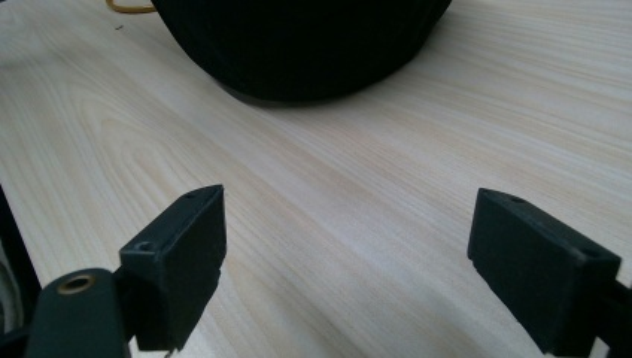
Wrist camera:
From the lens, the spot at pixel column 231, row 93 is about 22 centimetres away.
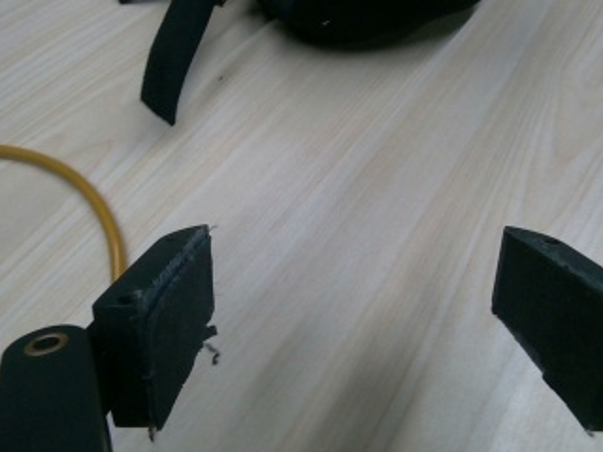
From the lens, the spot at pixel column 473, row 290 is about 14 centimetres away.
